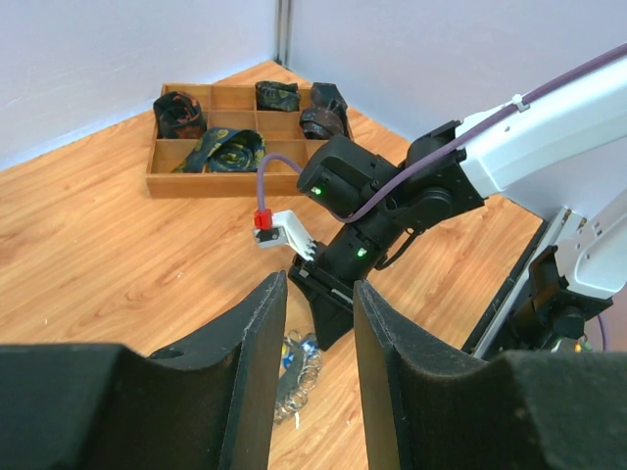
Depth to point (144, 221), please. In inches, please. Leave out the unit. 22.8
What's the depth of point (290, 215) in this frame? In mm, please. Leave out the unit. 438
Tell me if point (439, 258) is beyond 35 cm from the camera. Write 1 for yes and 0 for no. 1
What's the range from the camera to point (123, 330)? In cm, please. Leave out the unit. 47.4
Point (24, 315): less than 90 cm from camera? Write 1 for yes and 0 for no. 1
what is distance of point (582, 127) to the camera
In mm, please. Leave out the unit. 281
